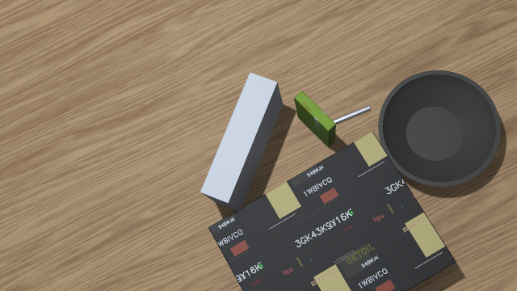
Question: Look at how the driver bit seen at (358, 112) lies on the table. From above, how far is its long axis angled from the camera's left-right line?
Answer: 21 deg

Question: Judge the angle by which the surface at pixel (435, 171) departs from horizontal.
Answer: 44 deg

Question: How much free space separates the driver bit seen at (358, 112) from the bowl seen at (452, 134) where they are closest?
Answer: 1.0 inches

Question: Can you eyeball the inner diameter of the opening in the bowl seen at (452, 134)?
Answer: 3.9 inches

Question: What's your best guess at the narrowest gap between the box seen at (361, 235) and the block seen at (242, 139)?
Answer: 0.2 inches

